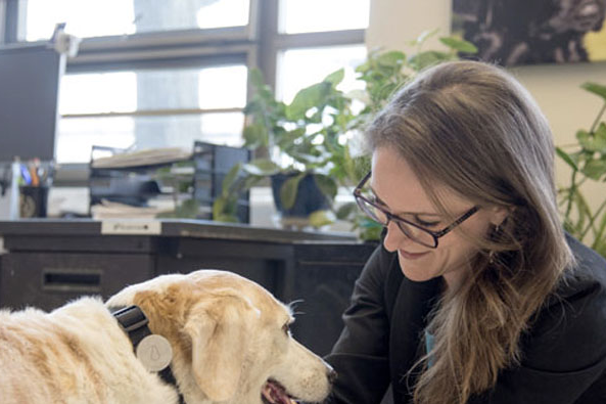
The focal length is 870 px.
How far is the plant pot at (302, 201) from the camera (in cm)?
281.1
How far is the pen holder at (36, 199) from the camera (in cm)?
300.6
